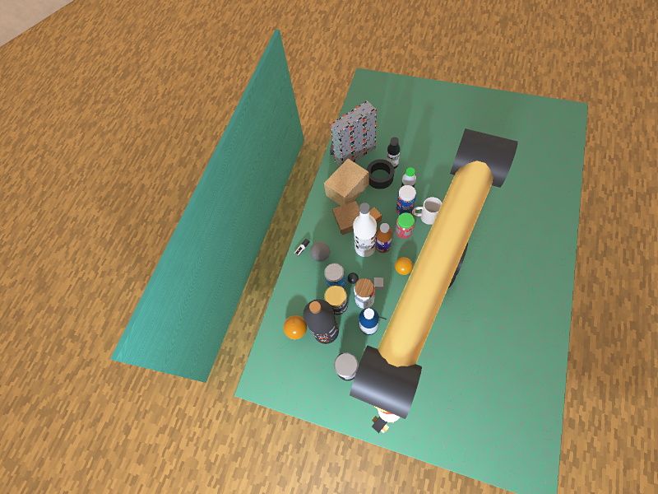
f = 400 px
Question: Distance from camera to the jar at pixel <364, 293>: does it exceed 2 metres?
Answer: No.

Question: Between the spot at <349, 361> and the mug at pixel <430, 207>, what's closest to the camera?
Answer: The spot at <349, 361>.

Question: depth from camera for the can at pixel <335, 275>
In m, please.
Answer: 1.30 metres.

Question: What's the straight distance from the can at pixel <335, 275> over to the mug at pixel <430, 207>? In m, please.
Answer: 0.47 metres.

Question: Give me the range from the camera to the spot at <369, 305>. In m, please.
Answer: 1.35 metres.

